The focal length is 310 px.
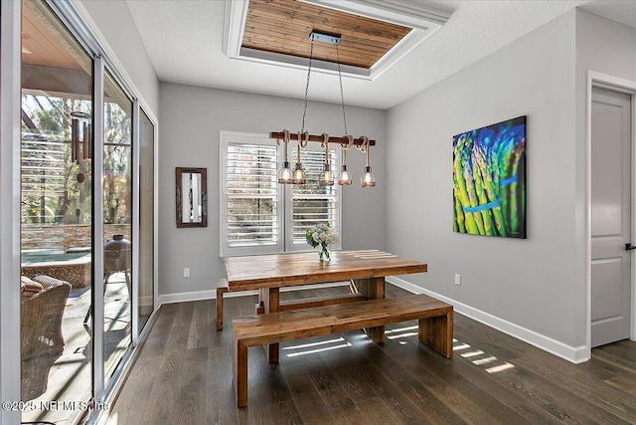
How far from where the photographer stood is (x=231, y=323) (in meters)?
3.39

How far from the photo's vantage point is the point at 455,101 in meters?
3.77

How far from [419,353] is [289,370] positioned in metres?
1.14

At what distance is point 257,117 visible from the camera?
4484mm

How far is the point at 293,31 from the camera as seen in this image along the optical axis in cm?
292

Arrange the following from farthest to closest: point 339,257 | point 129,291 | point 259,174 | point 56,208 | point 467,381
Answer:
point 259,174 > point 339,257 > point 129,291 > point 467,381 > point 56,208

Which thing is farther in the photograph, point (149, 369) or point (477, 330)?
point (477, 330)

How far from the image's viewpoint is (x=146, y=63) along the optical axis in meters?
3.23

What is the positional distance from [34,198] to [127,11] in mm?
2005

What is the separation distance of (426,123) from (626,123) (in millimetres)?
1995

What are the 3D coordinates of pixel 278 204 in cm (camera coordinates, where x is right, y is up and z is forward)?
(-57, 12, 456)

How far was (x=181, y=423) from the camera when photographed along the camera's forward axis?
1.85 metres

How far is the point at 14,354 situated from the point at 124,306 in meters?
1.57

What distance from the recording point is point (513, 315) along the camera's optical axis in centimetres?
307

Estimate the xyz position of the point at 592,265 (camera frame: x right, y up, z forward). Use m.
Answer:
(2.41, -0.46, 2.73)

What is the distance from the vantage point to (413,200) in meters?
4.58

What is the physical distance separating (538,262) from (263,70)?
3495 millimetres

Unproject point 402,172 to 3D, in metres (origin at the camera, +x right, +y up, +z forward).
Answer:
(1.32, 0.62, 4.82)

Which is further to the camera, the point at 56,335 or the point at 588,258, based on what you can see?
the point at 588,258

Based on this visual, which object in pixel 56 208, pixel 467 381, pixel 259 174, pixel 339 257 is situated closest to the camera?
pixel 56 208

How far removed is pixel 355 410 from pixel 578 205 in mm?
2375

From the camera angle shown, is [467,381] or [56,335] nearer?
[56,335]

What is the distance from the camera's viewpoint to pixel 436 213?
4105 millimetres
